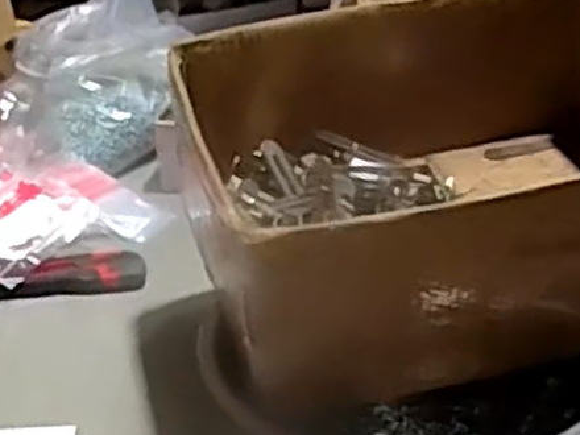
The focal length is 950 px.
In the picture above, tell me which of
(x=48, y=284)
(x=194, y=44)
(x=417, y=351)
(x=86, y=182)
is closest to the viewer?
(x=417, y=351)

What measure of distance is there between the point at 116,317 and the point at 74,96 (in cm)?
29.6

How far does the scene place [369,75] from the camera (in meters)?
0.691

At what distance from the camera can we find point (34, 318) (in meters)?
0.700

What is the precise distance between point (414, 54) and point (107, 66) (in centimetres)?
36.1

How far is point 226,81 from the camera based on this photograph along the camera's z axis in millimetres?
645

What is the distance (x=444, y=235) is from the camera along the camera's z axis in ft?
1.501

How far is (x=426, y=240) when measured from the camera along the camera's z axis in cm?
45.8

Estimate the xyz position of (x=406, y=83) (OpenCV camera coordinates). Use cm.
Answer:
(8.4, -9.6, 70.2)

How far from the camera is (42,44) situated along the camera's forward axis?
947 millimetres

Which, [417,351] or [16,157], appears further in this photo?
[16,157]

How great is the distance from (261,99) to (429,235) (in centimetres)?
24.3

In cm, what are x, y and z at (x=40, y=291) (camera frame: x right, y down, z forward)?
(-19.3, 5.8, 72.7)

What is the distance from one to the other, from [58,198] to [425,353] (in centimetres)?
39.0

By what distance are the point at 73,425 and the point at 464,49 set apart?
0.378 metres

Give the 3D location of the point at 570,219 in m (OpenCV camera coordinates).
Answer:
(0.135, 0.001, 0.461)

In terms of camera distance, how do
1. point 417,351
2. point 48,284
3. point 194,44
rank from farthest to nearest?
point 48,284
point 194,44
point 417,351

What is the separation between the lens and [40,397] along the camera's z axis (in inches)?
24.25

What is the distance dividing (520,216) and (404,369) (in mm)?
107

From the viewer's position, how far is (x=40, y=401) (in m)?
0.612

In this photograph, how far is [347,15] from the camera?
66.5 centimetres

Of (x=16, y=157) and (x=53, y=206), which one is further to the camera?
(x=16, y=157)

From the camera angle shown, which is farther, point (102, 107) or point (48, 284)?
point (102, 107)
